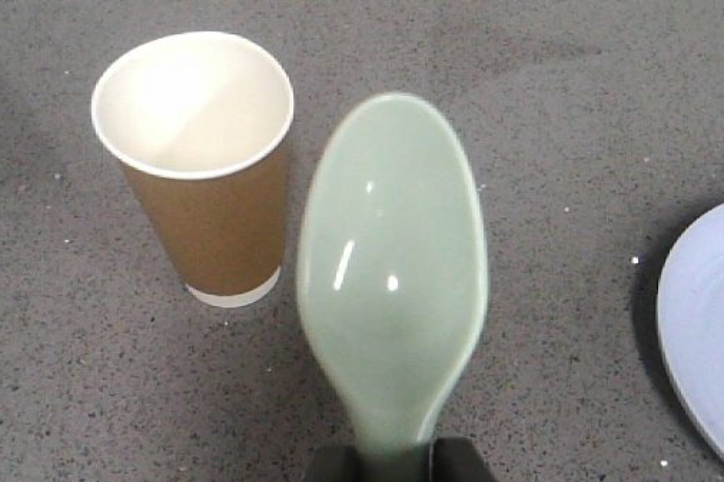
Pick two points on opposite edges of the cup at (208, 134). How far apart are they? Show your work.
Real span ≈ 12.5 cm
Endpoints: (154, 40), (281, 259)
Span in pixels = √((281 - 154)² + (259 - 40)²) = 253 px
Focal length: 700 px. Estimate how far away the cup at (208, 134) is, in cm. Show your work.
Depth = focal length · real span / span in pixels = 700 · 12.5 / 253 = 34.6 cm
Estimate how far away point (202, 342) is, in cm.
39.5
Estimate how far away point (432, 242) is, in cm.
12.4
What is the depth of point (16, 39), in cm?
51.2
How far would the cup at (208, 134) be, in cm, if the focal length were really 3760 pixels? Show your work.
Depth = focal length · real span / span in pixels = 3760 · 12.5 / 253 = 185.8 cm
